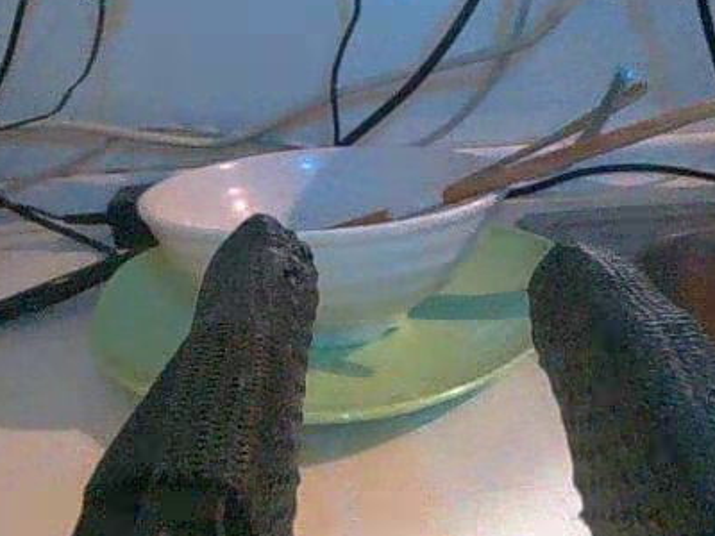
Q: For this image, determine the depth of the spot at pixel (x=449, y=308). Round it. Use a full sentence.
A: From where the picture was taken, the spot at pixel (x=449, y=308) is about 35 centimetres away.
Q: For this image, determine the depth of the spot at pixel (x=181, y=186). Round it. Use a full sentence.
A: From where the picture was taken, the spot at pixel (x=181, y=186) is about 35 centimetres away.
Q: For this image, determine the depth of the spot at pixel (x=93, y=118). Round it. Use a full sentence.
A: From where the picture was taken, the spot at pixel (x=93, y=118) is about 51 centimetres away.
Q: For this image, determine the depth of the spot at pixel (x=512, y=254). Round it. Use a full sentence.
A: From where the picture was taken, the spot at pixel (x=512, y=254) is about 38 centimetres away.
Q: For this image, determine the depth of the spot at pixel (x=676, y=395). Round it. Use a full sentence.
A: From where the picture was taken, the spot at pixel (x=676, y=395) is about 7 centimetres away.
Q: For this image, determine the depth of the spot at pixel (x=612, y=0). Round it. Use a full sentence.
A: From where the picture was taken, the spot at pixel (x=612, y=0) is about 48 centimetres away.
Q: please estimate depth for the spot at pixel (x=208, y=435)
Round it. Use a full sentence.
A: The spot at pixel (x=208, y=435) is at a depth of 6 centimetres.
